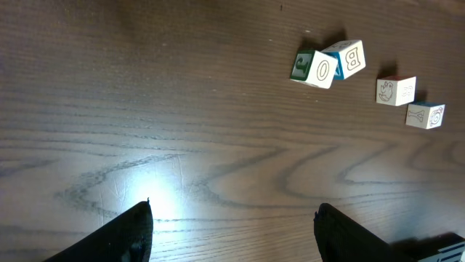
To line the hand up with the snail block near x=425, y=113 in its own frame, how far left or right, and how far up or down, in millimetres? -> right 253 millimetres, then down 42 millimetres
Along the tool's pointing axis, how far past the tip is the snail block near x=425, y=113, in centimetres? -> 21.8 centimetres
